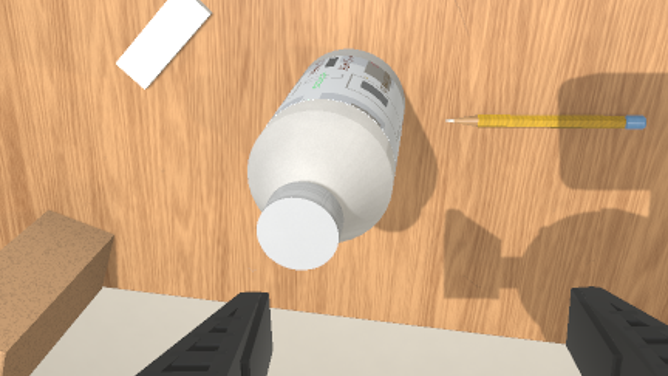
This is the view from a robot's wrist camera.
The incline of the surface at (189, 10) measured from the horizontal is 1 degree.
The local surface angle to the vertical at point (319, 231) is 90 degrees.
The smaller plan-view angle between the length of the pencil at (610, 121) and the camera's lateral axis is 3 degrees.
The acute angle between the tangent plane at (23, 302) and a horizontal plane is 90 degrees.
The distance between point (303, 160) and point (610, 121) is 18.7 centimetres.
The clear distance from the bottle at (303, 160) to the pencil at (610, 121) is 2.4 centimetres.
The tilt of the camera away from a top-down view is 28 degrees.
